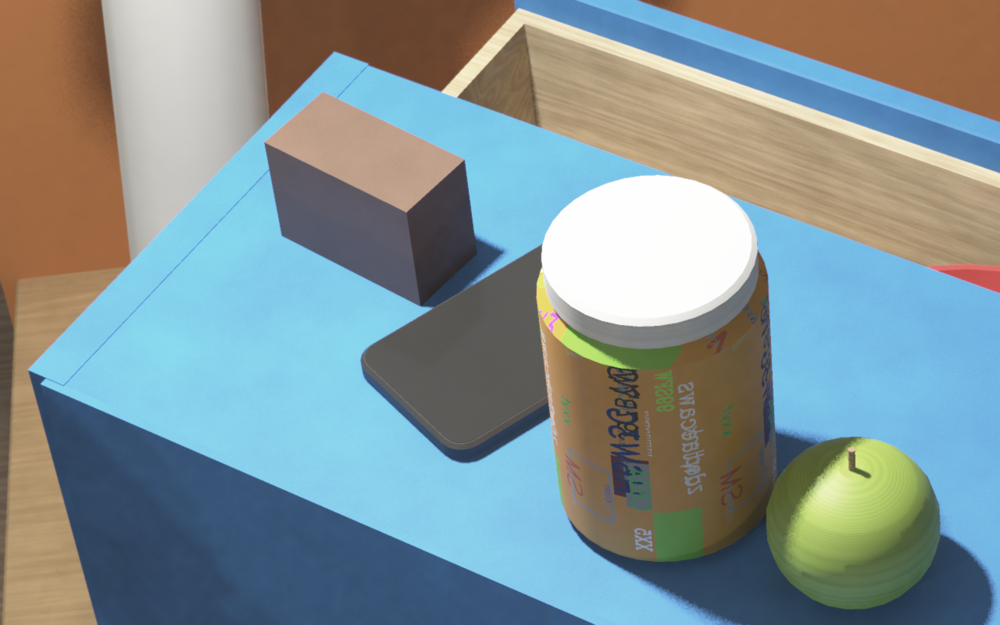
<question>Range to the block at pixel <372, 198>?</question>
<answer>approx. 130 cm</answer>
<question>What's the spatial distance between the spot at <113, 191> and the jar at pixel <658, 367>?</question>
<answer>approx. 109 cm</answer>
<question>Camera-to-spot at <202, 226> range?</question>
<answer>approx. 137 cm</answer>
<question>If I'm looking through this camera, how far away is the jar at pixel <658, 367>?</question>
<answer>approx. 114 cm</answer>
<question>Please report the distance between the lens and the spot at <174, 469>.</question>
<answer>approx. 130 cm</answer>
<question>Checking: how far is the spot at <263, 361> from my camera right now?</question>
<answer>approx. 132 cm</answer>
